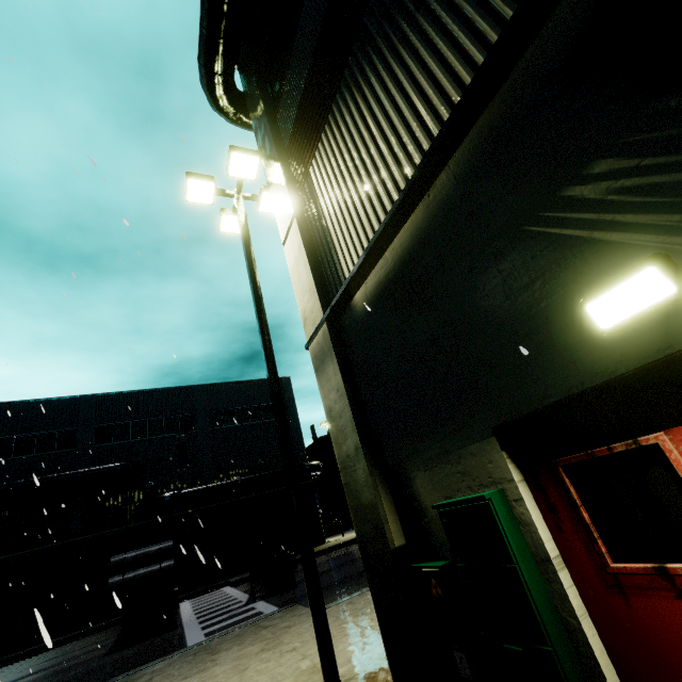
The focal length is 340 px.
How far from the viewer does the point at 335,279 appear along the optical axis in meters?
5.76

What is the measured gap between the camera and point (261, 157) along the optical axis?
8625 mm

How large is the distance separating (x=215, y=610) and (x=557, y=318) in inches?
728

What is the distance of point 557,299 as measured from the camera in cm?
256

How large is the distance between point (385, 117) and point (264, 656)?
31.3 ft

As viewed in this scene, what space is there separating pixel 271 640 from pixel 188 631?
7.35 meters

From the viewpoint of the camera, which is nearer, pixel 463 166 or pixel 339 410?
pixel 463 166

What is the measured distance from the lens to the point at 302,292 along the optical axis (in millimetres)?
6539

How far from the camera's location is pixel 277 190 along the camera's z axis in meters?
7.61

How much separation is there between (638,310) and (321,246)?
4.93 metres

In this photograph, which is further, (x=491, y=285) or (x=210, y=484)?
(x=210, y=484)

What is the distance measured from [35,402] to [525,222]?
109 feet

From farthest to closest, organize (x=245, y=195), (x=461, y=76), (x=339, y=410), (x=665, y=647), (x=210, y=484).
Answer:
(x=210, y=484) > (x=245, y=195) > (x=339, y=410) > (x=461, y=76) > (x=665, y=647)

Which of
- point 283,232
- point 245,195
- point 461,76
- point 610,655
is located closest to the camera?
point 610,655

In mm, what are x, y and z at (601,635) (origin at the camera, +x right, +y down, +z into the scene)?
(1898, 2147, 2484)

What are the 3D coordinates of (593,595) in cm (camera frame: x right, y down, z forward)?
(186, 188, 252)

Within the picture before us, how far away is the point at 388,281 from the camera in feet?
14.5

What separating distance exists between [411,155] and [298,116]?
13.6 feet

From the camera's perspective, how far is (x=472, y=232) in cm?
322

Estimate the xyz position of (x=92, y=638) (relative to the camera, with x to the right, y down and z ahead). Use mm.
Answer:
(-12530, 14999, 17172)

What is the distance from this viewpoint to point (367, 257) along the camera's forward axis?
445 cm

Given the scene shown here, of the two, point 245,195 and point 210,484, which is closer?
point 245,195

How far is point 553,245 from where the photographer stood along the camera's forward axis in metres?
2.57
